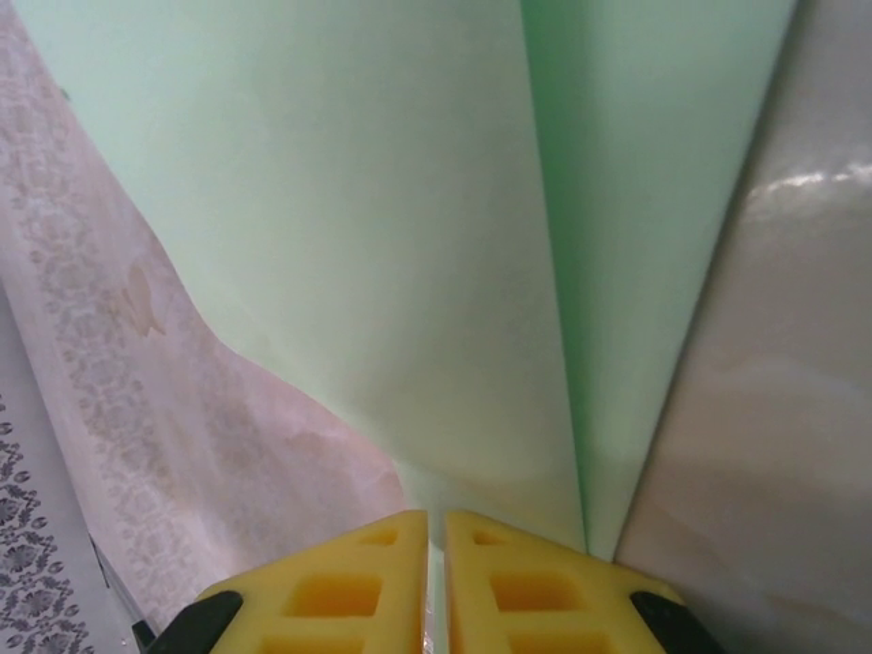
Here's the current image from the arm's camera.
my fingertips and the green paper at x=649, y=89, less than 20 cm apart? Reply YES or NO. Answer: YES.
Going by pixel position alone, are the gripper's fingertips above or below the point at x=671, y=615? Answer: Above.
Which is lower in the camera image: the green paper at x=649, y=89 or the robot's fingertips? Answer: The robot's fingertips.
